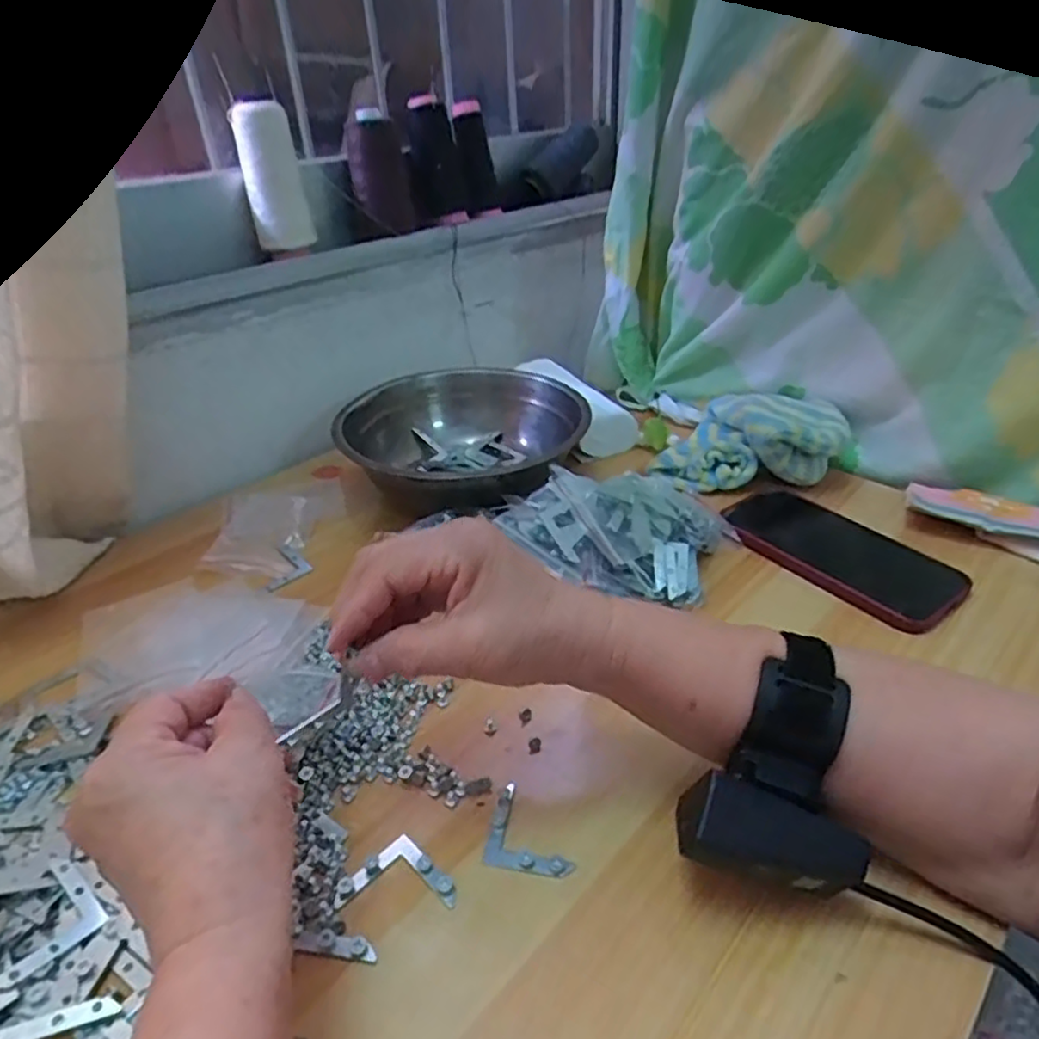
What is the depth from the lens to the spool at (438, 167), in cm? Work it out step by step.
Edge pixels: (421, 94), (451, 224)
Real size parallel to the image plane ≈ 14.0 cm
Size in the image = √((451 − 421)² + (224 − 94)²) = 133 px
Focal length ≈ 690 px
Depth = focal length × real size ÷ size in the image = 690 × 14.0 ÷ 133 = 72.6 cm
